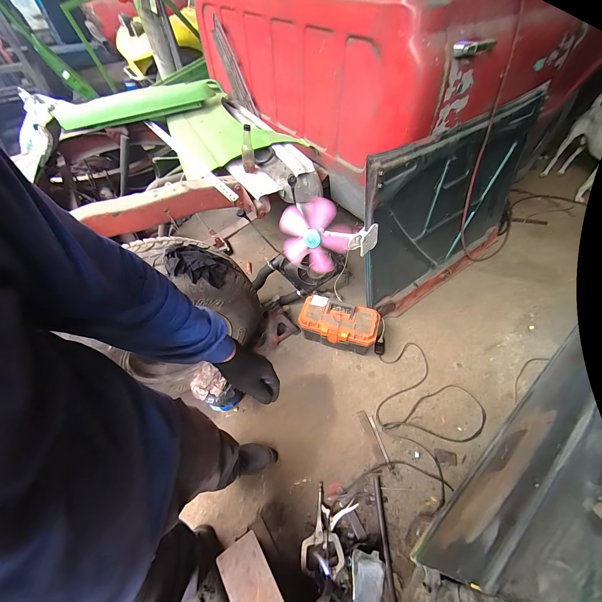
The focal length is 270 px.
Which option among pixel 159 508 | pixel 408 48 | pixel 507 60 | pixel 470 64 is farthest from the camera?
pixel 507 60

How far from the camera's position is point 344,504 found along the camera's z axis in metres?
1.064

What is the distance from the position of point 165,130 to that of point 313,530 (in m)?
2.059

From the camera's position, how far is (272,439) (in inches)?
48.18

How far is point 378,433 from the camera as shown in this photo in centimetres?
121.9

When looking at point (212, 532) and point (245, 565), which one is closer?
point (245, 565)

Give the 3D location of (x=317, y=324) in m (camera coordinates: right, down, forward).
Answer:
(0.081, 0.118, 1.356)

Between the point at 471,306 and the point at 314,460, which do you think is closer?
the point at 314,460

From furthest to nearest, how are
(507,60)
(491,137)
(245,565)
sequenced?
1. (491,137)
2. (507,60)
3. (245,565)

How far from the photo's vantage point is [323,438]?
1213 millimetres

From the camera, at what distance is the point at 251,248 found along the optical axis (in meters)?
1.986

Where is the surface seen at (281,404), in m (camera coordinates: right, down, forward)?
(-0.093, 0.504, 1.311)

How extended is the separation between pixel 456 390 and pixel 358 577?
0.862 metres

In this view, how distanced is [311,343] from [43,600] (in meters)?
1.336

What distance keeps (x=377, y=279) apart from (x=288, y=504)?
3.518 feet

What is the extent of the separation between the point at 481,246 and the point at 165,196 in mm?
1959

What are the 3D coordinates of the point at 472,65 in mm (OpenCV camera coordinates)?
(663, -909, 1042)

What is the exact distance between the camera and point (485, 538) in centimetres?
36.1

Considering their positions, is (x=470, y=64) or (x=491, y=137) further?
(x=491, y=137)

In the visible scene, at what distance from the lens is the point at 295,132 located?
1570 millimetres

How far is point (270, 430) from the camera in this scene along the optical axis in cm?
124.9

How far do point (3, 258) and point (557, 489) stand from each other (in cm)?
61.3

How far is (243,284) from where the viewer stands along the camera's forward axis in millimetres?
1105
